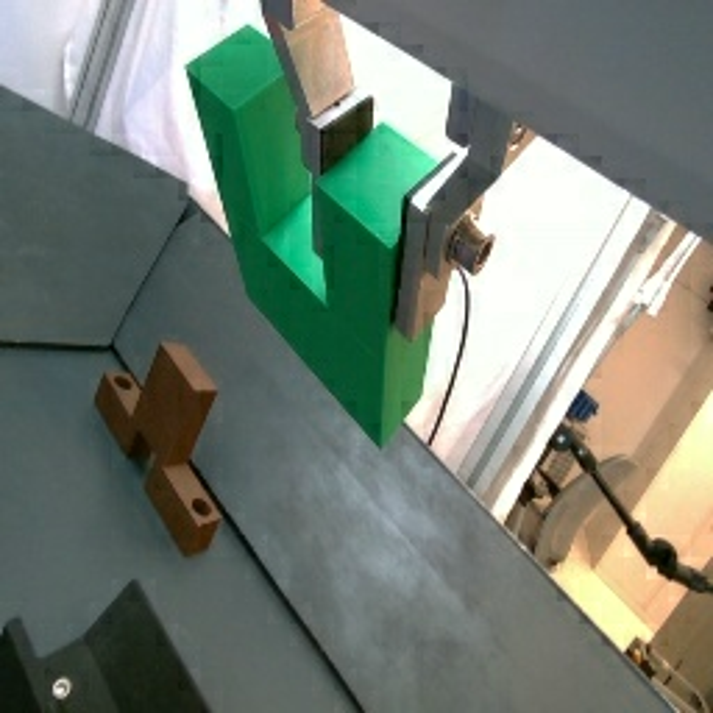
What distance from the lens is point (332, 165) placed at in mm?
131

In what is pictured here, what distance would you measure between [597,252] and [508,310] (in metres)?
0.11

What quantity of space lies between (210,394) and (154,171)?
13.40 inches

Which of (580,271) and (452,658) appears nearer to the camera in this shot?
(452,658)

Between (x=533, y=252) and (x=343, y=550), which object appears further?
(x=533, y=252)

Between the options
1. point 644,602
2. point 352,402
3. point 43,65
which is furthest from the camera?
point 644,602

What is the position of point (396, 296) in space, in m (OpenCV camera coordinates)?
(0.015, -0.014, 0.132)

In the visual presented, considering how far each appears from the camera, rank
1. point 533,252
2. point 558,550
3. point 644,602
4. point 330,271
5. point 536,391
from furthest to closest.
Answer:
1. point 644,602
2. point 558,550
3. point 533,252
4. point 536,391
5. point 330,271

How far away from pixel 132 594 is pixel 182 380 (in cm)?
15.1

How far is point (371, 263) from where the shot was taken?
126mm

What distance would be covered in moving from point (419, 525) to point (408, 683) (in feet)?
0.38

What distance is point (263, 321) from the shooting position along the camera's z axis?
57.6 centimetres

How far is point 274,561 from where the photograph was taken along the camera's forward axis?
1.453 feet

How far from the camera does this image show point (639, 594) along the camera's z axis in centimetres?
216.1

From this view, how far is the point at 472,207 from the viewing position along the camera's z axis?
10.6 centimetres

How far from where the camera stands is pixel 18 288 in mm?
455

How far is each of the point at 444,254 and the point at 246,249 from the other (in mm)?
108

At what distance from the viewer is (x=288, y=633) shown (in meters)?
0.41

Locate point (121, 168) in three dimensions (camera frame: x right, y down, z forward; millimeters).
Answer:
(-301, -190, 573)

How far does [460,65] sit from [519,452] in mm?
496

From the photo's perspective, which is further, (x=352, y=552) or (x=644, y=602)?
(x=644, y=602)

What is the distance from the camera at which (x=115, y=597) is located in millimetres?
332

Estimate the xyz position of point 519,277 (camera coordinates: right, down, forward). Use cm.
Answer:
(21.4, -7.7, 54.3)
